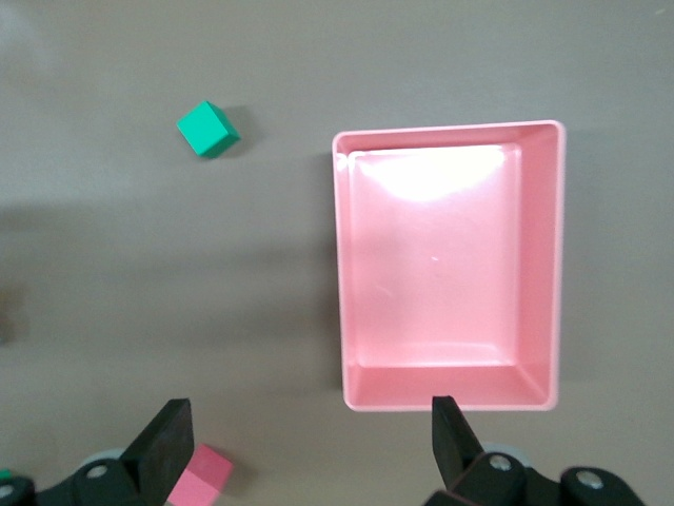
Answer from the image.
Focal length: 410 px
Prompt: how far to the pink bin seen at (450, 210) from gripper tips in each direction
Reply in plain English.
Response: 16.0 centimetres right, 7.4 centimetres up and 38.1 centimetres forward from the fingertips.

